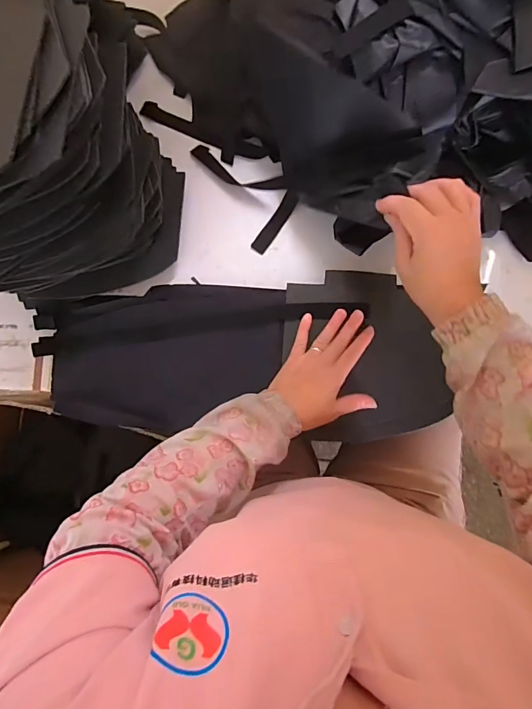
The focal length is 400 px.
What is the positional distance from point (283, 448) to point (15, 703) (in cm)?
28.7

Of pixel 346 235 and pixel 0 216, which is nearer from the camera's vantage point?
pixel 0 216

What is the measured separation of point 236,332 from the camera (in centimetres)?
53.1

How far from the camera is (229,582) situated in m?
0.260

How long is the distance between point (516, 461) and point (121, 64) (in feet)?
1.728

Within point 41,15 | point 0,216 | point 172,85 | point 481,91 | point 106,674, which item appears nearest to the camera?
point 106,674

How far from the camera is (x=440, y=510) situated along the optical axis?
52.4cm

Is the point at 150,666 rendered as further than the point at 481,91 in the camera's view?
No

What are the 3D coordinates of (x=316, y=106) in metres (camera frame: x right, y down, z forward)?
(0.059, -0.292, 0.470)

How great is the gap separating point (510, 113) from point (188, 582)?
60.4 cm

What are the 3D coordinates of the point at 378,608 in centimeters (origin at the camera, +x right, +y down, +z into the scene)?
(6.7, 15.1, 23.7)

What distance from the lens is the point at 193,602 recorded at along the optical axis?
241 mm

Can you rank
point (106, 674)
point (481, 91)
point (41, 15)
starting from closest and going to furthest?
point (106, 674) → point (41, 15) → point (481, 91)

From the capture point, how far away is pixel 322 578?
263mm

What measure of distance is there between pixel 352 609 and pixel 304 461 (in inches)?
14.68

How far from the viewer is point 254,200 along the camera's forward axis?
564mm

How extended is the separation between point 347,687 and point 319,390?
0.968 feet

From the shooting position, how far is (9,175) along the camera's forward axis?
0.331 meters

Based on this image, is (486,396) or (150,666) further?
(486,396)

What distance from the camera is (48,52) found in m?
0.322

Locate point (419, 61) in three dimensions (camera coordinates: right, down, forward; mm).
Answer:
(177, -338, 461)

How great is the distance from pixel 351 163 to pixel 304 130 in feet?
0.232

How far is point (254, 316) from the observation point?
528 millimetres
